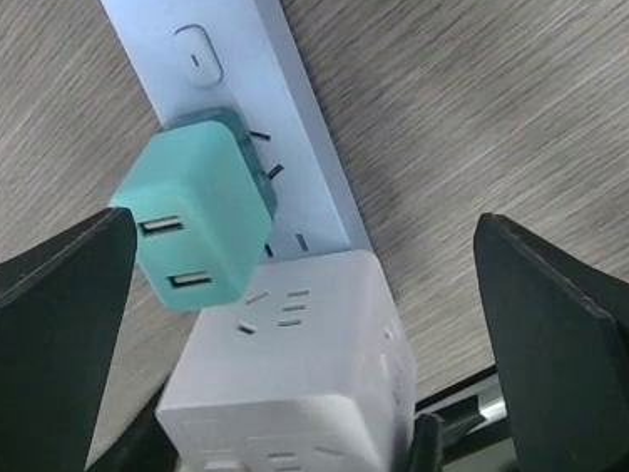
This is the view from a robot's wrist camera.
How far off is the power strip located at (213, 27) from the hand's fingertips?
6.6 cm
Tell me whether the teal plug located at (193, 220) is left or right of the end effector.
left
Give the distance from the end effector fingertips to the white cube adapter located at (285, 400).
5.3 cm
Give the depth of the teal plug located at (193, 220) relative to the camera.
16.1 cm
